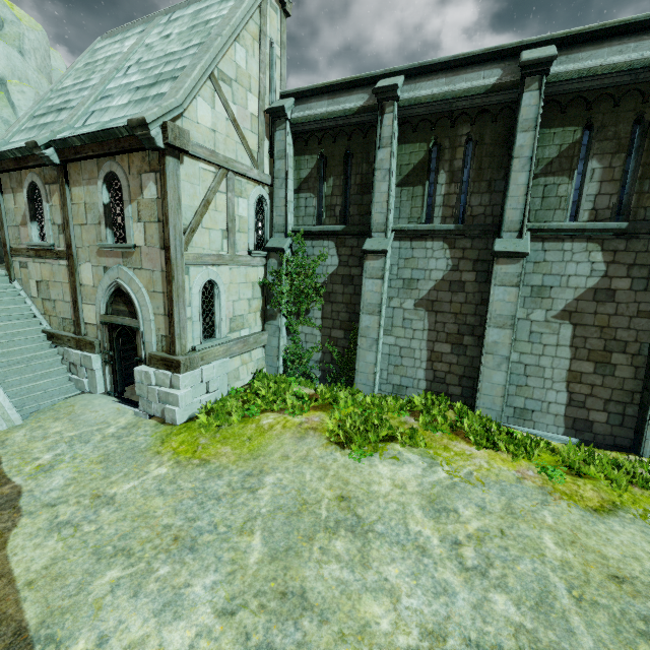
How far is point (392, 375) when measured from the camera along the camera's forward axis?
1082 cm

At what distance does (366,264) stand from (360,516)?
7.03 metres

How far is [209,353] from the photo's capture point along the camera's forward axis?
377 inches

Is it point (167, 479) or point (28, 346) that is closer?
point (167, 479)

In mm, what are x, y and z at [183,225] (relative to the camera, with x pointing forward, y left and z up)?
(8594, 3746, 2618)

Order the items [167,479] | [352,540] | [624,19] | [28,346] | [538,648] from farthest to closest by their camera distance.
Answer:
1. [28,346]
2. [624,19]
3. [167,479]
4. [352,540]
5. [538,648]

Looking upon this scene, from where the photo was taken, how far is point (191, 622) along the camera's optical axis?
13.8ft

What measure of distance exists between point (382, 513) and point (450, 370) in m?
5.34

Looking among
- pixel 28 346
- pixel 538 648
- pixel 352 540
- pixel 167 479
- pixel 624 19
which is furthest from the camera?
pixel 28 346

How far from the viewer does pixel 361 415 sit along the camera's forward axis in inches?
341

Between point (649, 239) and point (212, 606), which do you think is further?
point (649, 239)

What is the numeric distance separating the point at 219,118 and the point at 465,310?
9.09 meters

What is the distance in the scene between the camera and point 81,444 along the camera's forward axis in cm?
799

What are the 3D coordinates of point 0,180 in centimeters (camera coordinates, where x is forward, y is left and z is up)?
(1122, 1120, 500)

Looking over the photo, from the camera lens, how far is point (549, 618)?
13.8 ft

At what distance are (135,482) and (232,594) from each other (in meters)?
3.42

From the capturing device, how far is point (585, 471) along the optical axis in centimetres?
686

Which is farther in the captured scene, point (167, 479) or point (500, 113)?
point (500, 113)

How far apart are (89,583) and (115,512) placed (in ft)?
4.56

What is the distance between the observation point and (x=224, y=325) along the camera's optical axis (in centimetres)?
1042

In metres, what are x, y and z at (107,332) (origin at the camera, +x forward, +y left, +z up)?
(9.91, 6.65, -0.23)

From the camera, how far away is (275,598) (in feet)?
14.8

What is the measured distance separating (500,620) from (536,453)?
4055 millimetres
